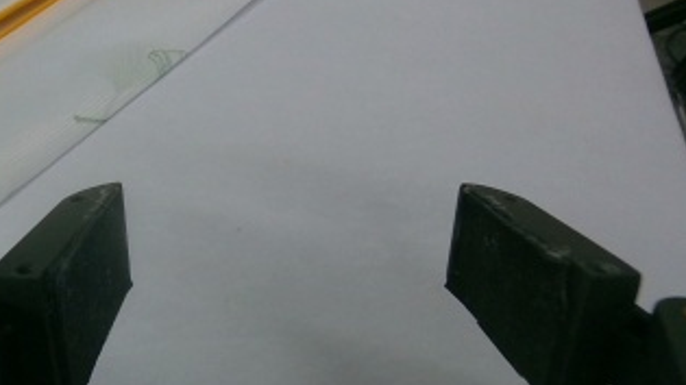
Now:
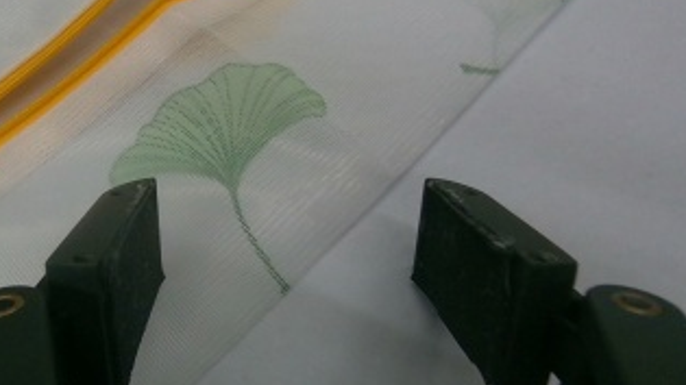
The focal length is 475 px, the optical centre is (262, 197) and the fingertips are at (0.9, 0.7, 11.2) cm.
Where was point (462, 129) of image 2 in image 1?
[69, 157]
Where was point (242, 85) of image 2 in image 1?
out of view
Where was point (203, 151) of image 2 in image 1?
out of view
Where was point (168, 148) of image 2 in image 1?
out of view
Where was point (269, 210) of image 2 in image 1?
out of view
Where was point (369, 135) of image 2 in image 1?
out of view
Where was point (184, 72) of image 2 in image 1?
out of view
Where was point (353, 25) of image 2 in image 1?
[11, 96]
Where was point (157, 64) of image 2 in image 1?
out of view
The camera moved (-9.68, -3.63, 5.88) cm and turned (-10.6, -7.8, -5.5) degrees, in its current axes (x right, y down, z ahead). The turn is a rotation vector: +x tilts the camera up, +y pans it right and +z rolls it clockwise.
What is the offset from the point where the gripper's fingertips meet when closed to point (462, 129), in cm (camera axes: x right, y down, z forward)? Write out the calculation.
Match in image 1: (69, 157)
Lens distortion: small
Without the rotation = (69, 157) rotated by (10.6, 7.8, 5.5) degrees = (144, 55)
Shift in x = 144 - 462 = -318 px
Pixels from centre = 144 - 262 = -118 px
Depth = (focal length * move right - pixels from centre * move ahead) / shift = (475 * (-9.68) - (-118) * 5.88) / (-318) = (-4598 - (-693.84)) / (-318) = -3904.16 / (-318) = 12.3 cm
Right of the camera = (x - centre x) * depth / focal length = (462 - 262) * 12.3 / 475 = 5.2 cm
Down from the camera = (y - centre y) * depth / focal length = (129 - 197) * 12.3 / 475 = -1.8 cm
From the fingertips = (right, down, depth) - fingertips = (5.2, -1.8, 12.3) - (0.9, 0.7, 11.2) = (4.3, -2.5, 1.1) cm
Between the fingers? no
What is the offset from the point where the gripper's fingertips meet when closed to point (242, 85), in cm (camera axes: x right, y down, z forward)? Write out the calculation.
Match in image 1: out of view, so can't triangulate
Depth: about 12.9 cm
Right of the camera = (x - centre x) * depth / focal length = (242 - 262) * 12.9 / 475 = -0.5 cm
Down from the camera = (y - centre y) * depth / focal length = (85 - 197) * 12.9 / 475 = -3.0 cm
From the fingertips = (right, down, depth) - fingertips = (-0.5, -3.0, 12.9) - (0.9, 0.7, 11.2) = (-1.4, -3.7, 1.7) cm
Between the fingers? no
